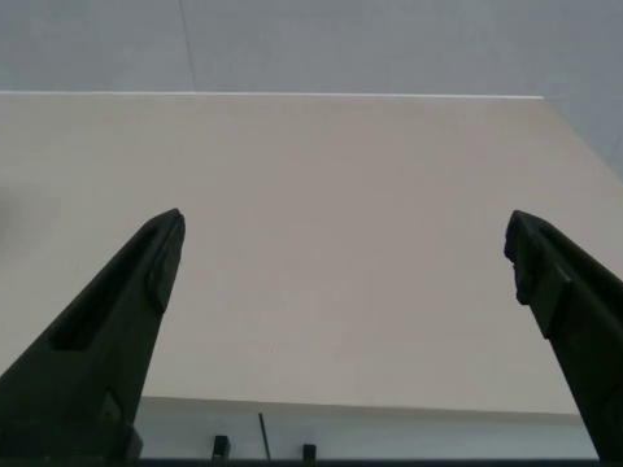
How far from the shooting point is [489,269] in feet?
1.376

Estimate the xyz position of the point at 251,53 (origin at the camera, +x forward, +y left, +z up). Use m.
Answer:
(0.732, 0.103, 0.310)

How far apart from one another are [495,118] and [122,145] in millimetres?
548

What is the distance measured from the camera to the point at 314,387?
0.332 m

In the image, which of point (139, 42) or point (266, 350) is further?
point (139, 42)

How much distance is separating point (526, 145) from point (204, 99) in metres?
0.495

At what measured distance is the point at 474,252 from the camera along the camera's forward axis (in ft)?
1.432

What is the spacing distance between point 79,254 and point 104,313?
0.401 meters

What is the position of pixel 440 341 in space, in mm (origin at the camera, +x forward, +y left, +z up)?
(360, -111, -93)

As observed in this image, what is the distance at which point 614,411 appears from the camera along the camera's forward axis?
0.075 meters

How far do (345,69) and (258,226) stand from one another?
1.348 feet

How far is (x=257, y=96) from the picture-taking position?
2.276 feet

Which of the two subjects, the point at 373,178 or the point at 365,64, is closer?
the point at 373,178

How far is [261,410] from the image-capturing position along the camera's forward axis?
1.072 ft

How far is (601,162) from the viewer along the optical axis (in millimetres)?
559

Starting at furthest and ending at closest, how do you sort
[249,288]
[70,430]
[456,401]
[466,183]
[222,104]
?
[222,104]
[466,183]
[249,288]
[456,401]
[70,430]

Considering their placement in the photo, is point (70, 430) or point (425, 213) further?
point (425, 213)

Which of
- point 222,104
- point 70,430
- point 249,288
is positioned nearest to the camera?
point 70,430

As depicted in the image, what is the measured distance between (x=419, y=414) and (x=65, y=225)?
0.409m

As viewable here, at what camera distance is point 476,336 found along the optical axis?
1.194 ft

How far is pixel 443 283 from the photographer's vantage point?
1.332 ft

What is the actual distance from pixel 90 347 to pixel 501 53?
80.2 cm

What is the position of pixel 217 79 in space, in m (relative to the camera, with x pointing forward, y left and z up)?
(0.760, 0.167, 0.274)
